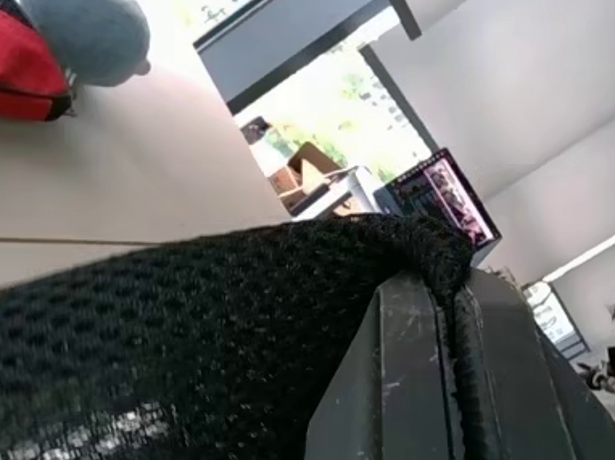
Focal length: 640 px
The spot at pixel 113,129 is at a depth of 461 mm.
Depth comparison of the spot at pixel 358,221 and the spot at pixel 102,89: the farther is the spot at pixel 102,89.
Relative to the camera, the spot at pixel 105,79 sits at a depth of 441 mm.
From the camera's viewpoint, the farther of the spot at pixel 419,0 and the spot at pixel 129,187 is the spot at pixel 419,0.
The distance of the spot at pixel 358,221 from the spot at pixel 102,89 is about 424 mm.
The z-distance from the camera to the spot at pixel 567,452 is 59 mm.
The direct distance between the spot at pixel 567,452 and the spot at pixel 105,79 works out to 430 mm.
